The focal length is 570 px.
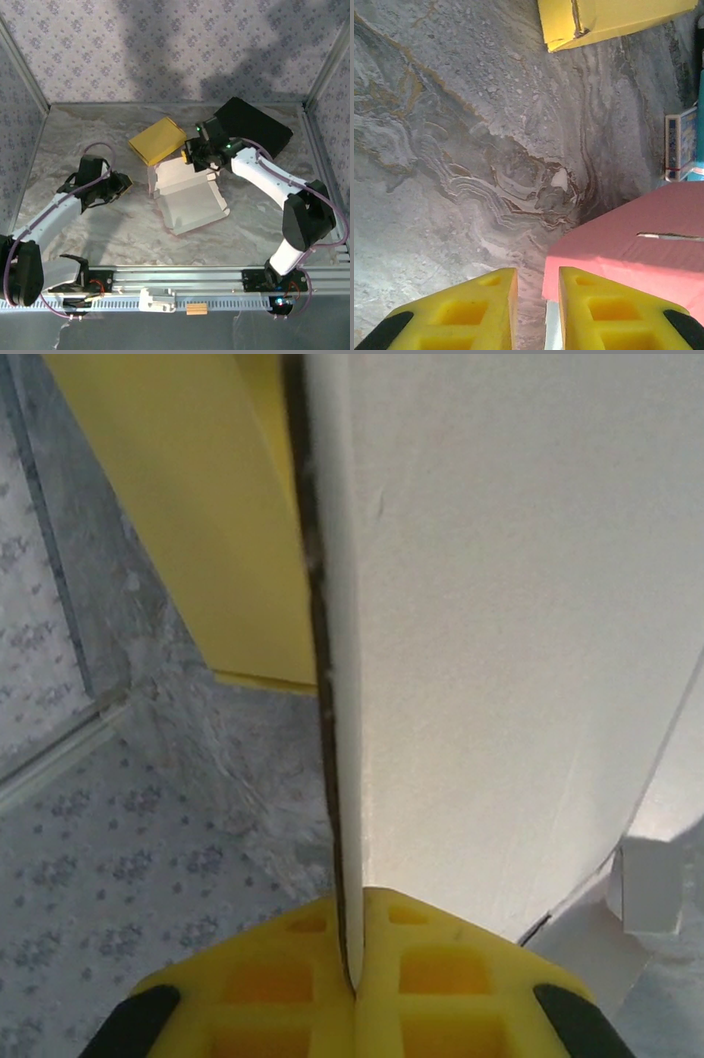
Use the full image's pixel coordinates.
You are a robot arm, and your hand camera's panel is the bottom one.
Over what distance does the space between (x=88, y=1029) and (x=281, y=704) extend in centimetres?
45.7

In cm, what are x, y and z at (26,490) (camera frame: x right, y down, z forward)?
(-27.2, -18.0, 47.5)

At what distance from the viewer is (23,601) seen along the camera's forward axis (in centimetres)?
55.2

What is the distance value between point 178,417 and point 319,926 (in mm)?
230

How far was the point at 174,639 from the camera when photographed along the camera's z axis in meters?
0.46

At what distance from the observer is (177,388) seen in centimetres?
22.8

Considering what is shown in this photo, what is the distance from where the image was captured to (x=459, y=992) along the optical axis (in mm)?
72

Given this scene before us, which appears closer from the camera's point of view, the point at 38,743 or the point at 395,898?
the point at 395,898

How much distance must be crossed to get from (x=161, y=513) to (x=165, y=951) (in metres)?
0.54

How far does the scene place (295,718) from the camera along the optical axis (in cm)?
40.6

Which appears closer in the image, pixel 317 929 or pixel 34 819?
pixel 317 929

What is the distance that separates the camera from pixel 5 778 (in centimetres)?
69.9

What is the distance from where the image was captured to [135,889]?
687 mm

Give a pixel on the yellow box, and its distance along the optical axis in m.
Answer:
[203, 500], 0.262 m

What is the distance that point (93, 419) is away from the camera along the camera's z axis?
0.28 m

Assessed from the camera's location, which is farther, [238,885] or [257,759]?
[238,885]

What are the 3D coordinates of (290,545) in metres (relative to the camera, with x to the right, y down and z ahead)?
(-0.026, -0.068, 0.243)

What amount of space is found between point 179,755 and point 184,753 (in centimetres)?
1.7
